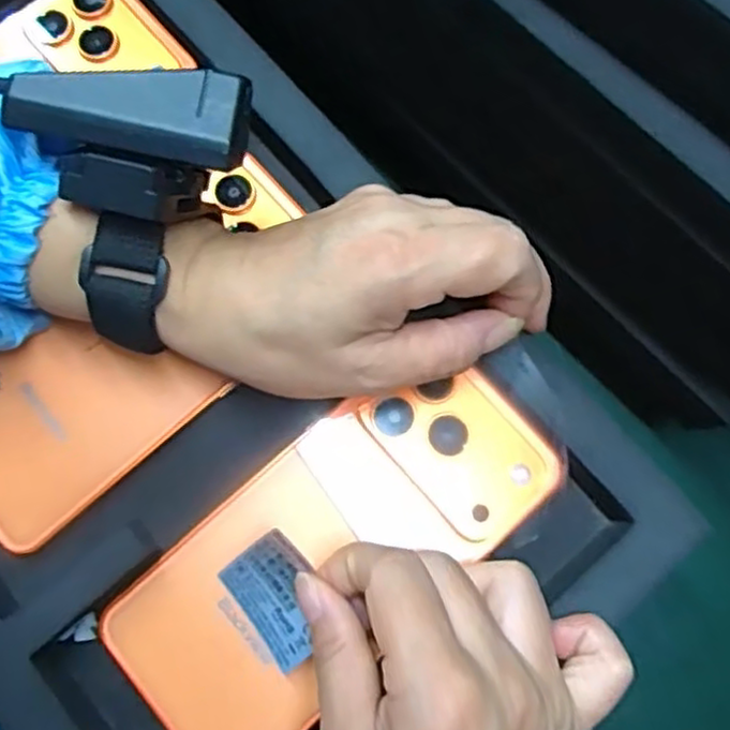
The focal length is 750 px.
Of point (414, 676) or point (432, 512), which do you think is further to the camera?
point (432, 512)

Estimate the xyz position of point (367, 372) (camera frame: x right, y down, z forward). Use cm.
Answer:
(0.0, 0.2, 23.9)

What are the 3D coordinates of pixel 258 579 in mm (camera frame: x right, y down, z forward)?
(-37, 73, 263)

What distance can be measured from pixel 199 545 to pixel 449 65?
189mm

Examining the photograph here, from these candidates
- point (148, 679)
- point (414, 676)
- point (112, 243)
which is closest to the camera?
point (414, 676)

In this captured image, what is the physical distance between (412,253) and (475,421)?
8.6 centimetres

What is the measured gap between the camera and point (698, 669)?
0.33 m

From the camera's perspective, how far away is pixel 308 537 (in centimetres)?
27.8

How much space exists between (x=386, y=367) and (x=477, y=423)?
0.06m

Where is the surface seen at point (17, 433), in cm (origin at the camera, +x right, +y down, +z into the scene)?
(-12.9, 2.5, 27.6)

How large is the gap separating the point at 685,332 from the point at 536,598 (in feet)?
0.34

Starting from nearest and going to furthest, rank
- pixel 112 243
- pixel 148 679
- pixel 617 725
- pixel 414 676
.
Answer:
pixel 414 676
pixel 112 243
pixel 148 679
pixel 617 725

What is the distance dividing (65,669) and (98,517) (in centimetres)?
5.3

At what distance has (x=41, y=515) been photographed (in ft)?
0.89

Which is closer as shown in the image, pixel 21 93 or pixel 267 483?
pixel 21 93

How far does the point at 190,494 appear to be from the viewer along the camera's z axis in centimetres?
27.9

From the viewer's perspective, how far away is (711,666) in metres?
0.33

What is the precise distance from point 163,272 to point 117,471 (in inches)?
3.41

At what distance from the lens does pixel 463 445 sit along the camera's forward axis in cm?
28.1

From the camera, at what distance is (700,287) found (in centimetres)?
24.5

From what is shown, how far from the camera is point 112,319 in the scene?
0.792ft

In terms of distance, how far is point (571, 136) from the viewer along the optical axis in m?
0.23

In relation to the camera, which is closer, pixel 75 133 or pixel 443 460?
pixel 75 133
